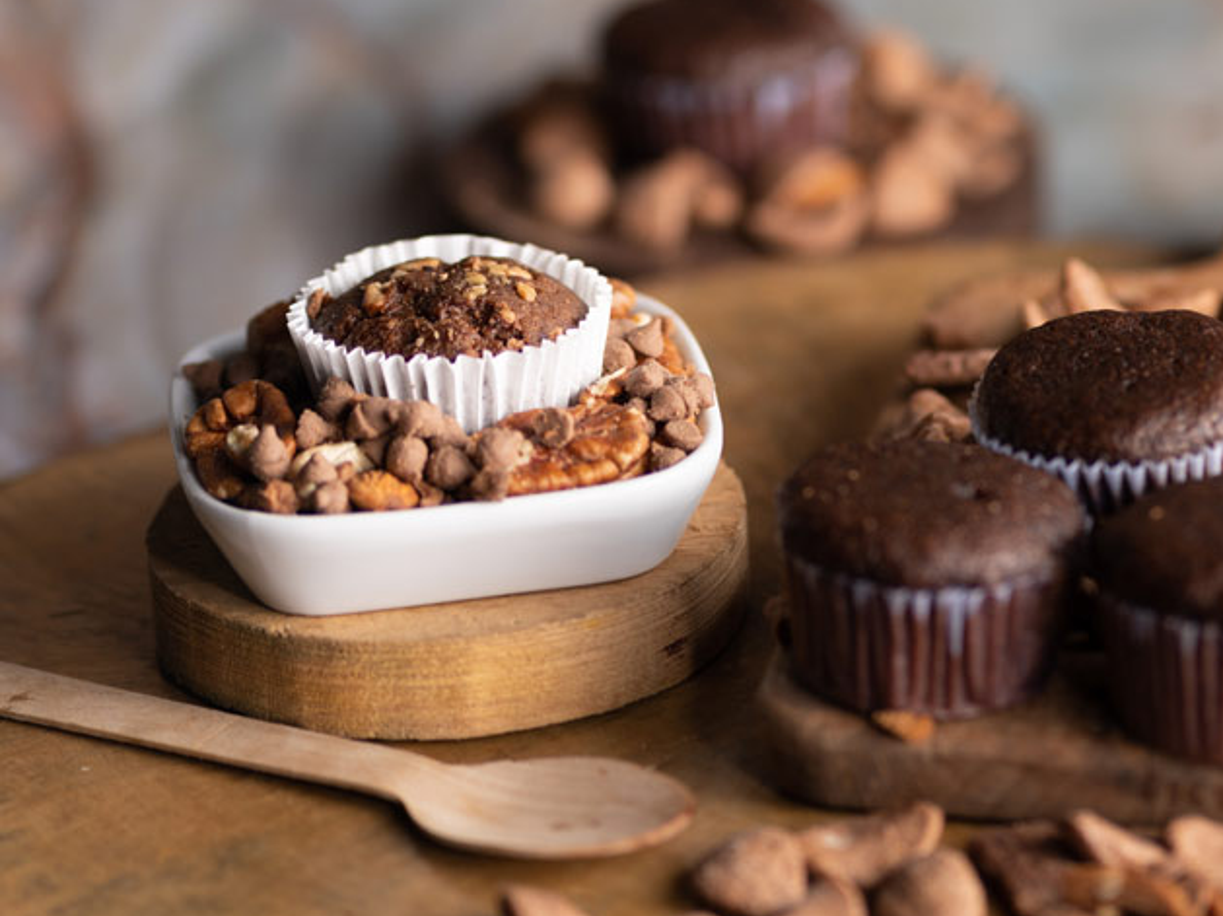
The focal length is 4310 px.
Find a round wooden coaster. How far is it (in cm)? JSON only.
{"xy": [452, 636], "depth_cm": 90.7}
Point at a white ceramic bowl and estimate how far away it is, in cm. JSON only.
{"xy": [448, 529], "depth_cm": 90.7}
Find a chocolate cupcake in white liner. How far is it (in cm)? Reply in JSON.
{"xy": [455, 323], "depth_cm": 93.4}
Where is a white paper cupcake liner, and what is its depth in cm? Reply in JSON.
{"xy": [475, 370], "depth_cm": 92.5}
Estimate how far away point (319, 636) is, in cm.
90.8
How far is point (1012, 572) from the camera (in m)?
0.873
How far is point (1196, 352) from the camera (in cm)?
93.5
